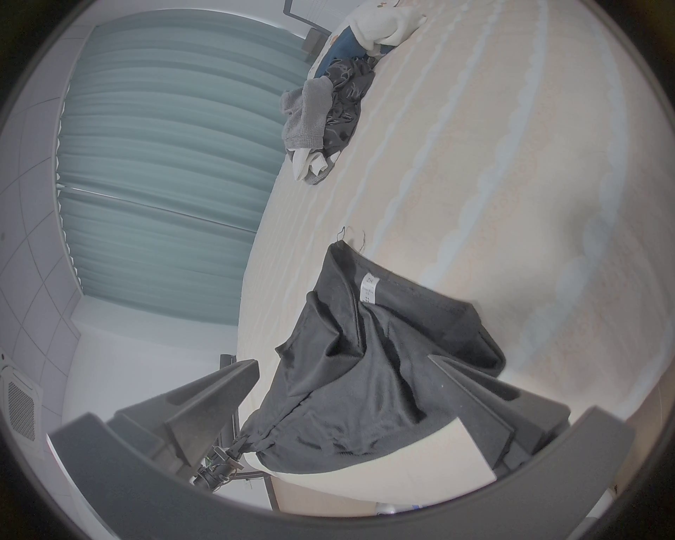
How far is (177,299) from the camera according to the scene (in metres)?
1.855

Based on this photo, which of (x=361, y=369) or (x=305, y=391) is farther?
(x=305, y=391)

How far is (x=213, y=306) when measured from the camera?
6.975 ft

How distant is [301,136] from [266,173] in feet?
4.477

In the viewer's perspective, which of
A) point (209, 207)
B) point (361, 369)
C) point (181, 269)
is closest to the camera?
point (361, 369)

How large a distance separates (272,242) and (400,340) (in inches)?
25.74

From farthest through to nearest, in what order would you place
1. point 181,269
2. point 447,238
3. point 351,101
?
point 181,269 > point 351,101 > point 447,238

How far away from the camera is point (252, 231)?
5.512 ft

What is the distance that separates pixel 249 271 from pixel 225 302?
4.345 ft

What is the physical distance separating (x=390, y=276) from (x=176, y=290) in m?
2.598

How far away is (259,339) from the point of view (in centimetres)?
55.5

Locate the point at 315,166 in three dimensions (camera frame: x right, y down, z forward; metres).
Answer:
(-0.042, -0.204, 0.326)

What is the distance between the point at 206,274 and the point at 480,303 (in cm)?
233.0

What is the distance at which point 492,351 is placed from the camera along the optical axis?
7.6 cm

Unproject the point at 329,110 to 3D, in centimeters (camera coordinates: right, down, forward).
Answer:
(-1.5, -30.4, 27.9)

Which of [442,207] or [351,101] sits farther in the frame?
[351,101]

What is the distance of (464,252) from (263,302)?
0.613m

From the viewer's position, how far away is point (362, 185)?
8.91 inches

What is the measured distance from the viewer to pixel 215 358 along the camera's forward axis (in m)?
2.086

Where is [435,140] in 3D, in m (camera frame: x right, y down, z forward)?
(0.092, -0.122, 0.137)

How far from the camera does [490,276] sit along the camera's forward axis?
9.0 centimetres

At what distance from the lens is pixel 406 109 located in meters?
0.174

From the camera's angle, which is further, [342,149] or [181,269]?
[181,269]
